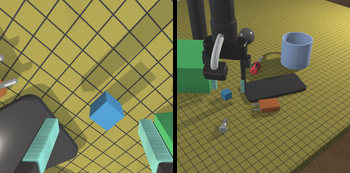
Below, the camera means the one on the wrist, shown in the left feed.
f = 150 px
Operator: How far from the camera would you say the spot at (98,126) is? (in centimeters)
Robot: 13.9cm.
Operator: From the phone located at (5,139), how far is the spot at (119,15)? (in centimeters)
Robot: 14.3cm.
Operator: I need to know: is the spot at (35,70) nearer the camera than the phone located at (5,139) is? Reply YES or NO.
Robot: YES.
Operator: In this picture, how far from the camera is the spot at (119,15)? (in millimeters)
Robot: 100mm.
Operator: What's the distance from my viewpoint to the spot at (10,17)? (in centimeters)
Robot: 10.8cm.
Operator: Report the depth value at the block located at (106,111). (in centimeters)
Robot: 10.9cm.
